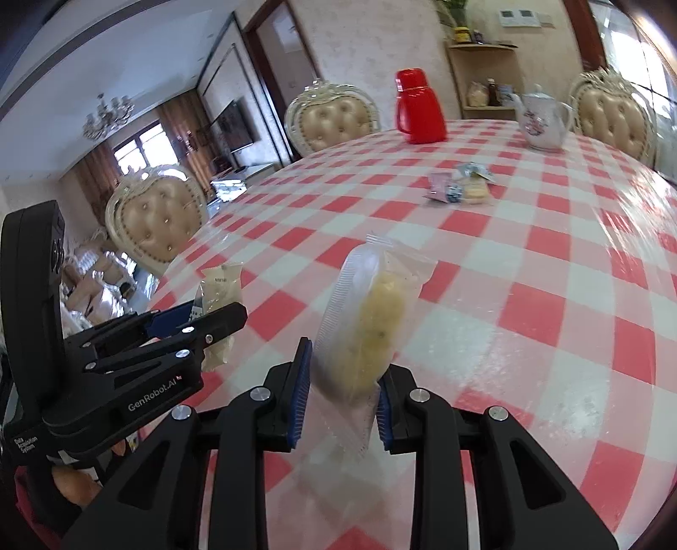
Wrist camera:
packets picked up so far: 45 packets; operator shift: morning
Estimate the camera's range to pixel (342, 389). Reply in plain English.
Estimated at 9.7 centimetres.

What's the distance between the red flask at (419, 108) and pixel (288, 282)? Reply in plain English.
roughly 62.4 centimetres

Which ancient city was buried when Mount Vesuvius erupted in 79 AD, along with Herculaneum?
Pompeii

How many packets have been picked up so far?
45 packets

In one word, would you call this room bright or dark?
Bright

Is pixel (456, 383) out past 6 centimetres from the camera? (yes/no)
Yes

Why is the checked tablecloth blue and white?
It's red and white, not blue.

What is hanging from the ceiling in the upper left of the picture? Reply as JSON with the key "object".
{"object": "chandelier"}

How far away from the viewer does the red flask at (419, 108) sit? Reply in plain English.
Its depth is about 58.5 centimetres.

